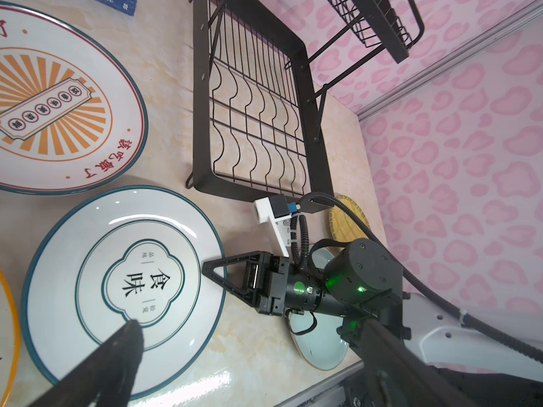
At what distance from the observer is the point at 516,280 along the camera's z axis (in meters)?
0.624

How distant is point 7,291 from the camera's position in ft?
0.529

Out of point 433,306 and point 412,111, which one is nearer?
point 433,306

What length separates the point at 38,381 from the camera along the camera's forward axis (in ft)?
0.573

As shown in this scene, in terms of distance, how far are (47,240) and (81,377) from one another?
195mm

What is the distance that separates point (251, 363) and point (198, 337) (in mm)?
94

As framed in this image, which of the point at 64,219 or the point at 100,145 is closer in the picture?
the point at 64,219

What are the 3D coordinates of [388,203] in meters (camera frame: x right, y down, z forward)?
(0.406, 0.000, 0.851)

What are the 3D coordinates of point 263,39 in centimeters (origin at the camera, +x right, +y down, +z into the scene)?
(-2.5, -39.2, 58.3)

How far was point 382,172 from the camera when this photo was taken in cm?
87.9

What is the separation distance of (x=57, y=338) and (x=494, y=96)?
1031mm

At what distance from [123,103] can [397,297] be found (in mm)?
387

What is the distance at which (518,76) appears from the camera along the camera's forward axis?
0.670 meters

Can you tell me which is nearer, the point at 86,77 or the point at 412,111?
the point at 86,77

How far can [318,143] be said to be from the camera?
1.676 feet

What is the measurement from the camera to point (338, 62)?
0.720 meters

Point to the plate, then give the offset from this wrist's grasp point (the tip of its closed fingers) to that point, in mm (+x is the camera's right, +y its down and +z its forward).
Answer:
(123, 288), offset (-153, 37, 141)

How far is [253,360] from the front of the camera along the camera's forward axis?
32.5 cm
